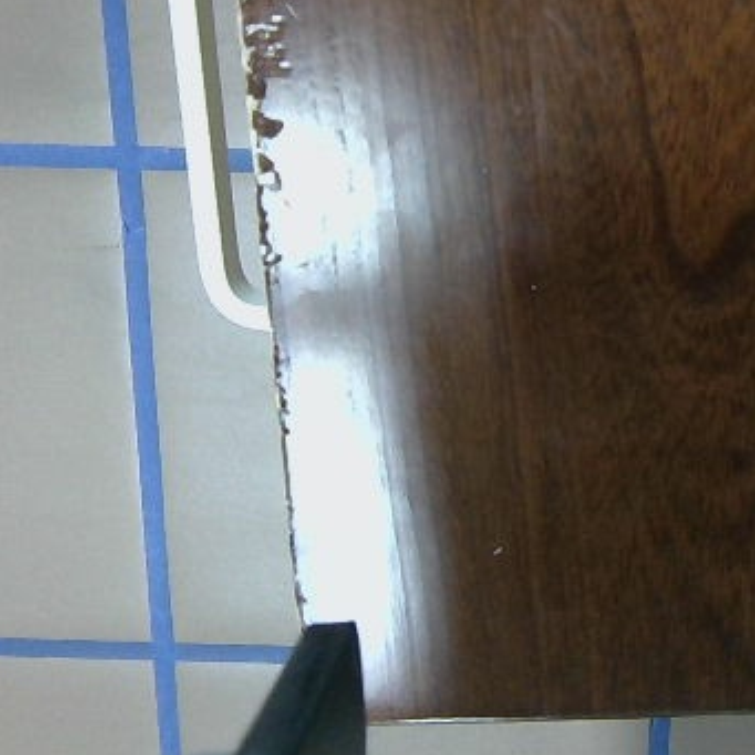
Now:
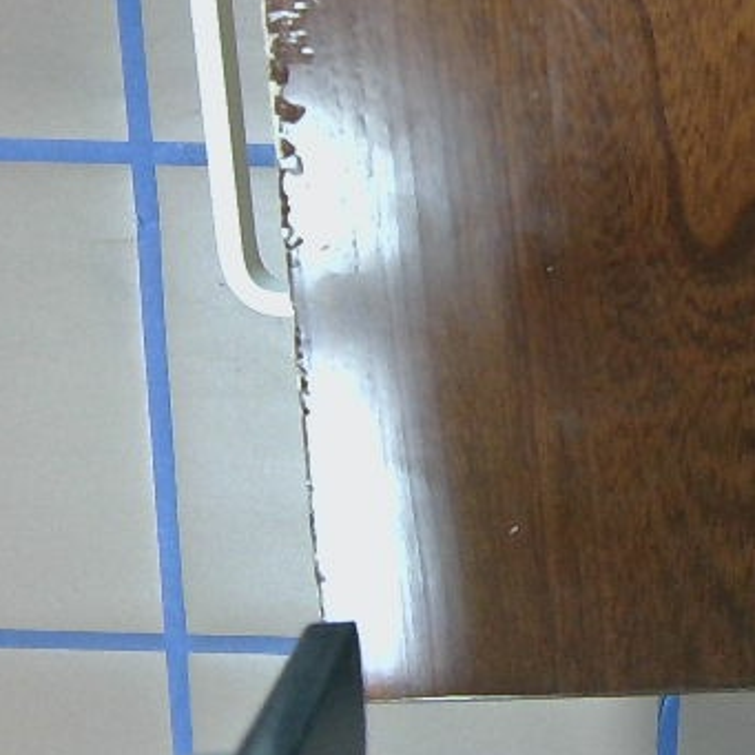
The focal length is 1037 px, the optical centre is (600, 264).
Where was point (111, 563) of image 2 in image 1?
[98, 571]
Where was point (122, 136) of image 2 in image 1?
[107, 140]
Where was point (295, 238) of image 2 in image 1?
[273, 255]
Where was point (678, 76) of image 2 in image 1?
[665, 91]
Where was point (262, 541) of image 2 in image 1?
[250, 549]
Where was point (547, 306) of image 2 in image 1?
[531, 325]
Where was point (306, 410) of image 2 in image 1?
[285, 430]
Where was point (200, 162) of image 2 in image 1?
[184, 168]
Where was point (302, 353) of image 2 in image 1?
[281, 372]
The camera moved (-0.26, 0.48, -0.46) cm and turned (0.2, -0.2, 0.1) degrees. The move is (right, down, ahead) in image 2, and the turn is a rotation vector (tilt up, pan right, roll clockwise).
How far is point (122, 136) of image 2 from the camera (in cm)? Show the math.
In image 1: (107, 140)
Lens distortion: small
Corrected for the turn = (107, 140) rotated by (-0.2, 0.2, -0.1) degrees = (111, 145)
Parallax in x = 111 − 122 = -11 px
Pixels from centre = 111 − 600 = -489 px
Depth = (focal length × move right − pixels from centre × move ahead) / parallax = (1037 × (-0.26) − (-489) × (-0.46)) / (-11) = (-269.62 − 224.94) / (-11) = -494.56 / (-11) = 45.0 cm
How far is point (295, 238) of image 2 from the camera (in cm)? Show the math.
In image 1: (273, 255)
Lens distortion: small
Corrected for the turn = (273, 255) rotated by (-0.2, 0.2, -0.1) degrees = (277, 259)
Parallax in y = 259 − 238 = 21 px
Pixels from centre = 259 − 264 = -5 px
Depth = (focal length × move down − pixels from centre × move ahead) / parallax = (1037 × 0.48 − (-5) × (-0.46)) / 21 = (497.76 − 2.3) / 21 = 495.46 / 21 = 23.6 cm
